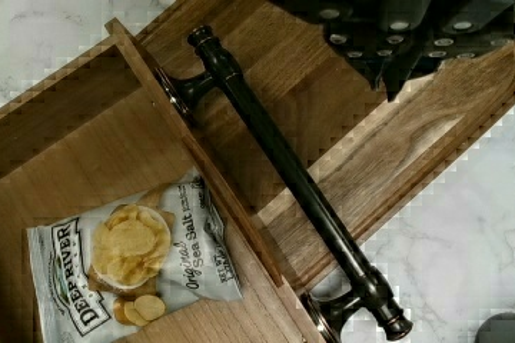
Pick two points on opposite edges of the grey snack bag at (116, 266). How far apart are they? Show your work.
Real size ≈ 16.7 cm
Edges: (37, 292), (222, 233)
Size in pixels = √((222 - 37)² + (292 - 233)²) = 194 px
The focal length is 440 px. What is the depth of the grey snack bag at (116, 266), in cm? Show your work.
Distance from the camera = focal length · real size / size in pixels = 440 · 16.7 / 194 = 37.9 cm
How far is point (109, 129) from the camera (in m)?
0.433
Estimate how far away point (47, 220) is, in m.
0.423
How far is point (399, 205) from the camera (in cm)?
43.3
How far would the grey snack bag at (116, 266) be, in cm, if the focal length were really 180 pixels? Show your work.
Distance from the camera = focal length · real size / size in pixels = 180 · 16.7 / 194 = 15.5 cm
